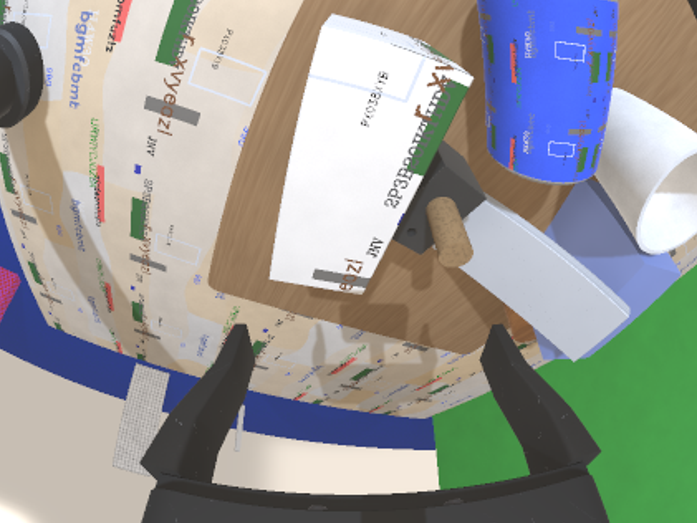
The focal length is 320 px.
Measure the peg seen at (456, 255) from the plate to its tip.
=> 39 millimeters
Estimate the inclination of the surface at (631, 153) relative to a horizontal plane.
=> 85°
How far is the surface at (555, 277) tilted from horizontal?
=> 45°
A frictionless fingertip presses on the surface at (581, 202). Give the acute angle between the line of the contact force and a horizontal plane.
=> 0°
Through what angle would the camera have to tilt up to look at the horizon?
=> 43°
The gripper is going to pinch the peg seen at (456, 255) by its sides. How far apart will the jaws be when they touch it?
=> 19 millimeters
